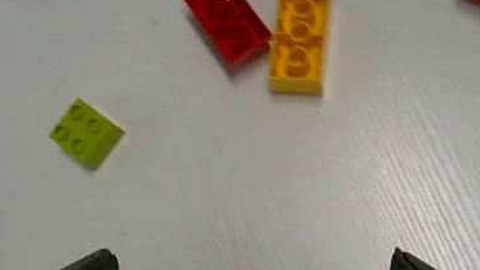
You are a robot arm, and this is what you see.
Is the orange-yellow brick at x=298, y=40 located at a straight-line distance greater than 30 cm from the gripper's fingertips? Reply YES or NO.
NO.

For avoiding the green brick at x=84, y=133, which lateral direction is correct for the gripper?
Right.

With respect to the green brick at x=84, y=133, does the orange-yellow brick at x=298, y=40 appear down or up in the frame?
Up.

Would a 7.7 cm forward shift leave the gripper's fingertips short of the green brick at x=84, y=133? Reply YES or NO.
YES.

